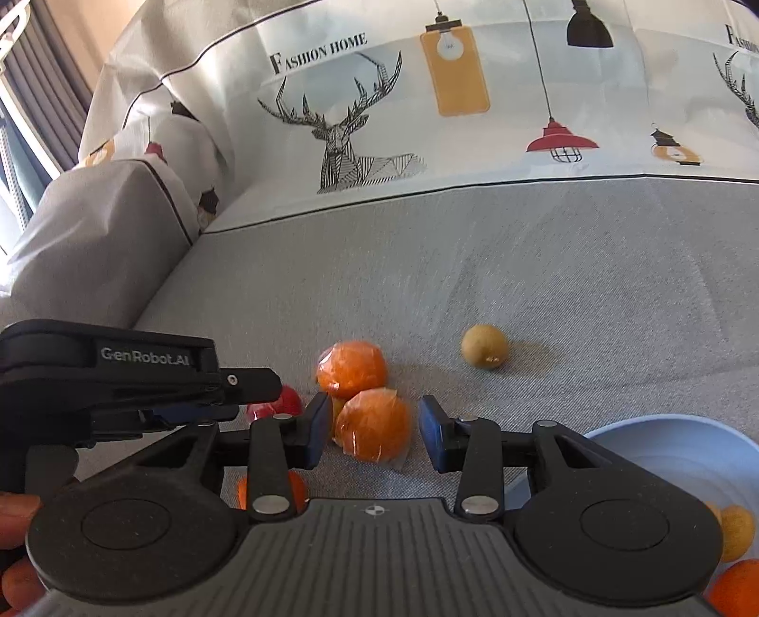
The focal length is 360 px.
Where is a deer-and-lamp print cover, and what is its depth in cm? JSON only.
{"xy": [427, 119], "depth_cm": 36.2}
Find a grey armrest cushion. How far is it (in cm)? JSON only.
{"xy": [95, 238], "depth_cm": 25.8}
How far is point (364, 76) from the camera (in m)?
0.356
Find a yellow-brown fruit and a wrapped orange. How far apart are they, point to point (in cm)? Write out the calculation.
Yellow-brown fruit: pixel (485, 345), depth ≈ 18.9 cm
Wrapped orange: pixel (374, 424), depth ≈ 16.4 cm
Difference across the image ≈ 7.1 cm
Depth difference = 18.9 - 16.4 = 2.5 cm
Straight-line distance = √(difference across the image² + depth difference²) = √(7.1² + 2.5²) = 7.5 cm
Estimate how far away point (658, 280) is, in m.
0.186
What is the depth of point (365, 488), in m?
0.174
